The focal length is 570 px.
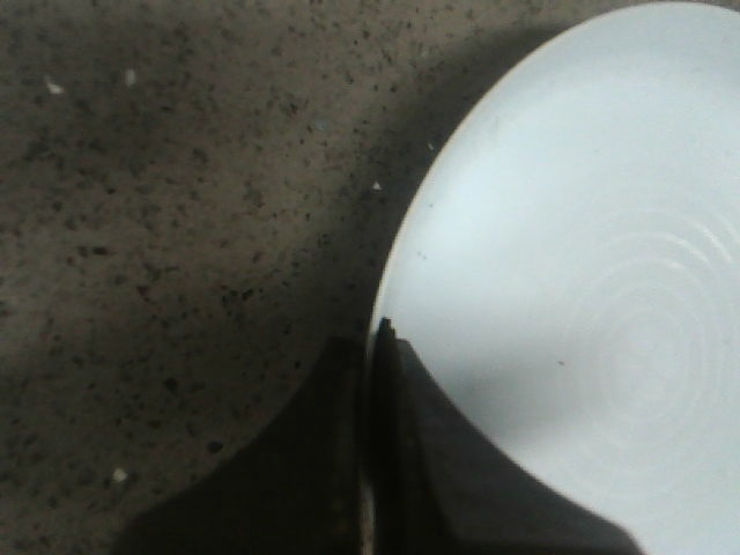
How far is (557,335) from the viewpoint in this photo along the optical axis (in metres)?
0.16

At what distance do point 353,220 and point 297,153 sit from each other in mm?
21

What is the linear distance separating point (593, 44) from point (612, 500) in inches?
5.14

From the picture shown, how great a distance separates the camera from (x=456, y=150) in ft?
0.48

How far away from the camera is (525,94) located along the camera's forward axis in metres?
0.15

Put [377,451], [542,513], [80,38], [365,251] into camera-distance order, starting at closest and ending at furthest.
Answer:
[542,513], [377,451], [80,38], [365,251]

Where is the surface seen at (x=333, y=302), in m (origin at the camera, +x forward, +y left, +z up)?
(0.140, 0.009, -0.012)

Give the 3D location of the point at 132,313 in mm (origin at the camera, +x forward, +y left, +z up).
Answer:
(123, 51, -13)

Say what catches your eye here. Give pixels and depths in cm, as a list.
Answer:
- plate [554,265]: 16.1 cm

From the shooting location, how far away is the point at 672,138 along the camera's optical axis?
172 mm

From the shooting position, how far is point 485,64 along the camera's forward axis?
0.16 meters

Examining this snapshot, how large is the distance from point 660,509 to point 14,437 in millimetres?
177

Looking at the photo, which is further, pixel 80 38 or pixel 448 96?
pixel 448 96

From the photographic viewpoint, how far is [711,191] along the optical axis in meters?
0.18

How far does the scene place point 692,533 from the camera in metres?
0.18

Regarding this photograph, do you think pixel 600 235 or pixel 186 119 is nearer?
pixel 186 119

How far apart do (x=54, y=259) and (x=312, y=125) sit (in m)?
0.06

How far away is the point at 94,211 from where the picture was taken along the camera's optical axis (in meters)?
0.12
